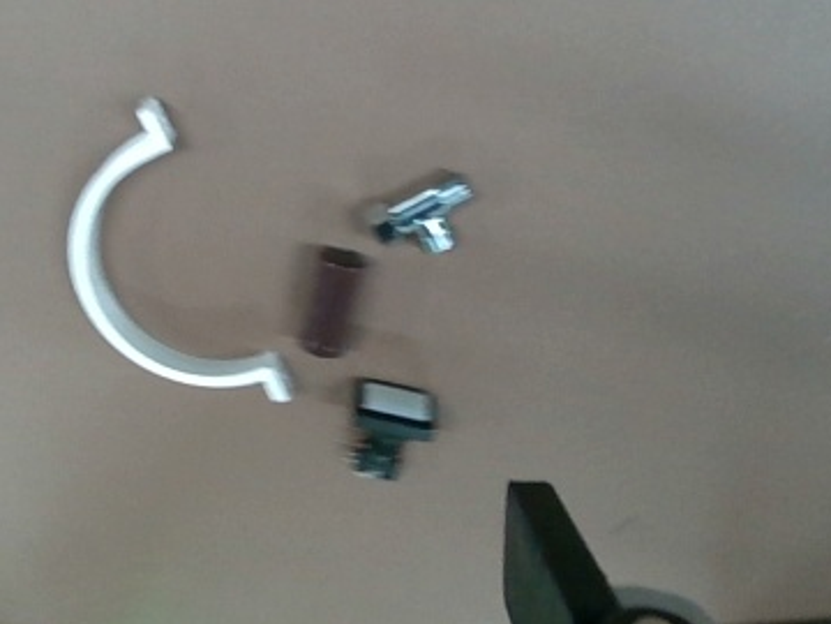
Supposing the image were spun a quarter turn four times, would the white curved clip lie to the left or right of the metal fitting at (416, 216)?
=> left
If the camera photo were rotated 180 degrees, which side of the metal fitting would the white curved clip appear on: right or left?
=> right
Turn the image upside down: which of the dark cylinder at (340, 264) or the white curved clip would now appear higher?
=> the white curved clip
